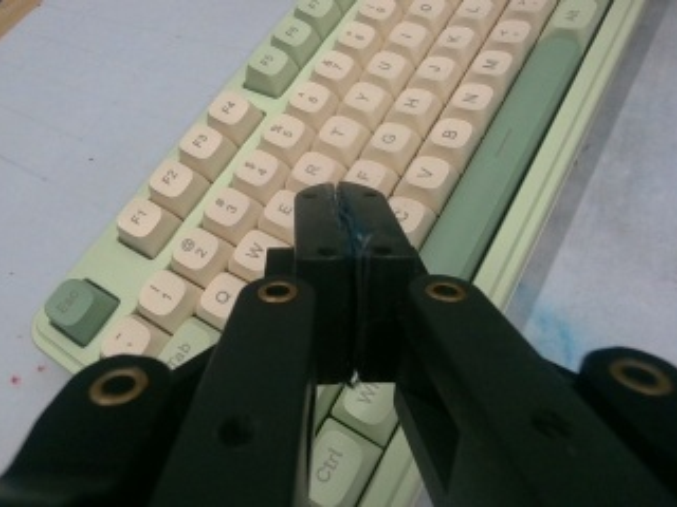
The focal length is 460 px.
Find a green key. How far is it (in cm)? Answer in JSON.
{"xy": [79, 307], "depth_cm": 15.4}
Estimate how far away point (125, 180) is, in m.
0.234
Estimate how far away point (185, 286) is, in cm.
15.3
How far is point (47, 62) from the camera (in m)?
0.308
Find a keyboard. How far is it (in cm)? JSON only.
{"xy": [424, 100], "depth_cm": 17.3}
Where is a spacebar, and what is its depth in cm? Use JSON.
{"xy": [458, 239], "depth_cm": 14.6}
